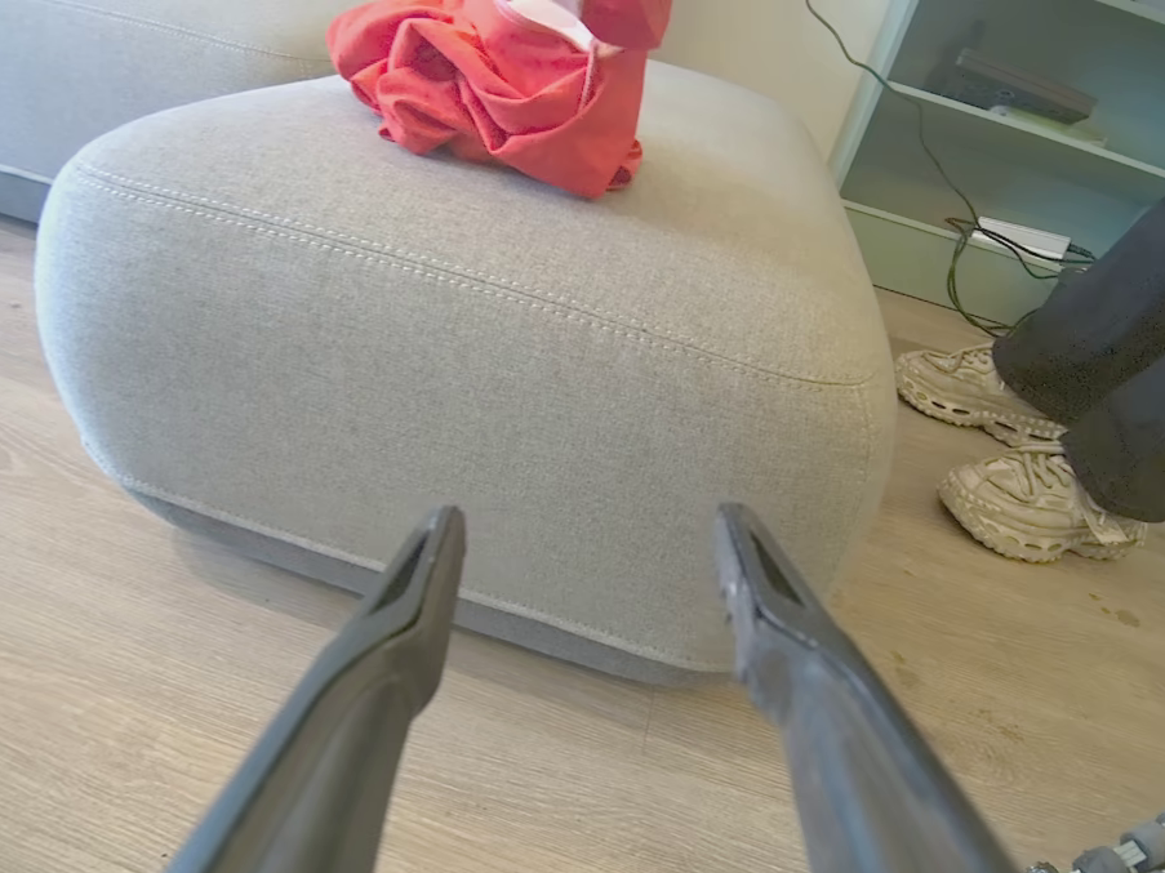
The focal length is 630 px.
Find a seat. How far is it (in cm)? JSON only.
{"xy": [459, 350], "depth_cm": 34.8}
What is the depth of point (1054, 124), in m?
1.25
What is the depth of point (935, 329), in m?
1.32
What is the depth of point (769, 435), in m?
0.34
